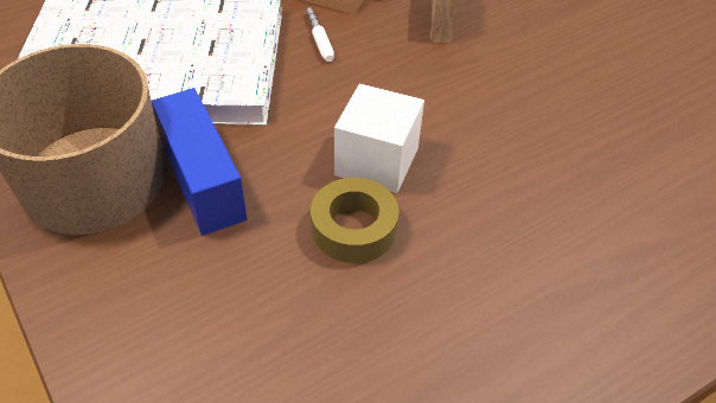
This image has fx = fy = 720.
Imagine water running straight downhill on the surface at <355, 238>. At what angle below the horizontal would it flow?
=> 2°.
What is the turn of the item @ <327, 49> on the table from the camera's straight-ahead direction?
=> 18°.
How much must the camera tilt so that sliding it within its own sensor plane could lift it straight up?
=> 49°.
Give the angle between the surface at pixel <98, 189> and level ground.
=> 87°.
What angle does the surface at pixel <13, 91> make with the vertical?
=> 2°.
